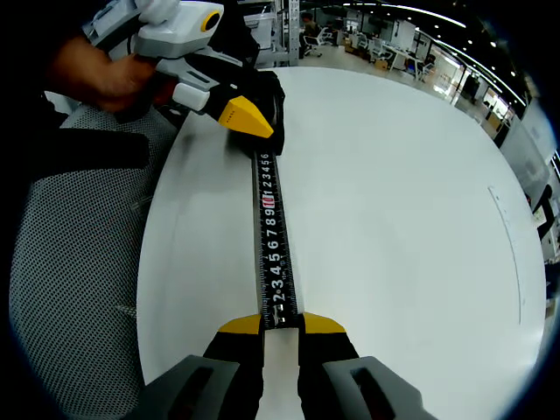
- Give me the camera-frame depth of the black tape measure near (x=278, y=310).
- The distance between the lens and the black tape measure near (x=278, y=310) is 0.110 m.
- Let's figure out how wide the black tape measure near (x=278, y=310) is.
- The breadth of the black tape measure near (x=278, y=310) is about 0.022 m.
